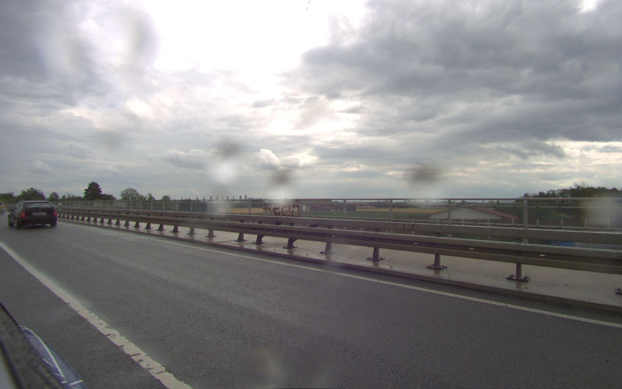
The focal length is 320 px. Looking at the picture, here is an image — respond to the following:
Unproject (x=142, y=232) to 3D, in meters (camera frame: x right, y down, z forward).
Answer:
(-6.83, 1.58, 13.46)

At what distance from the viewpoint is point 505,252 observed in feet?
16.9

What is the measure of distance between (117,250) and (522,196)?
10829 millimetres

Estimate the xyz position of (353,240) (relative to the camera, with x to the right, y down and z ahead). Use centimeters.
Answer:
(103, 100, 710)

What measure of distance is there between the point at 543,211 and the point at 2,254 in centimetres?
1391

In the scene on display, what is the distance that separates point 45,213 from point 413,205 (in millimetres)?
16746

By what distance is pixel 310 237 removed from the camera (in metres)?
7.93

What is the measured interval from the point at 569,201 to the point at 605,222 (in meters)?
0.74

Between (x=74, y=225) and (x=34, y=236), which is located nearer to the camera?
(x=34, y=236)

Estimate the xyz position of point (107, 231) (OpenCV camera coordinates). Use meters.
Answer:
(-9.02, 1.69, 14.68)

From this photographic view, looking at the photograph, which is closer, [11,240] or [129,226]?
[11,240]

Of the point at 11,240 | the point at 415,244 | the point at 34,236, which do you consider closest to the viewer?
the point at 415,244

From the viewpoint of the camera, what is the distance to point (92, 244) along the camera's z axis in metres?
10.7

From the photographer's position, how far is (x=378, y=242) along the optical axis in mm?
6656

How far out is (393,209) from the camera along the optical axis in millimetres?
10349

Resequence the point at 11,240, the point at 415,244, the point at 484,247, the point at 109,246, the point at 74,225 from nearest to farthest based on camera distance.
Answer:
the point at 484,247
the point at 415,244
the point at 109,246
the point at 11,240
the point at 74,225

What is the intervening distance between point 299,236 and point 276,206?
230 inches

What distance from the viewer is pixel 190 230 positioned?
1228 cm

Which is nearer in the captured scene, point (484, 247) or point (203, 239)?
point (484, 247)

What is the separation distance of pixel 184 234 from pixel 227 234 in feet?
5.31

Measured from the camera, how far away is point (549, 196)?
759 centimetres

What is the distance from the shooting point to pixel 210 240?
34.9ft

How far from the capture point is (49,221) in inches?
615
